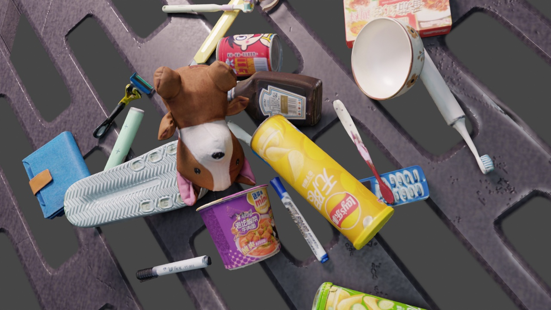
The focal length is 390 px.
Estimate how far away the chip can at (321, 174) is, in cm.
55.2
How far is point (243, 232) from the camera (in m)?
0.522
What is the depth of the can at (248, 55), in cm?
63.9
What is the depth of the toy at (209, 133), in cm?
57.0
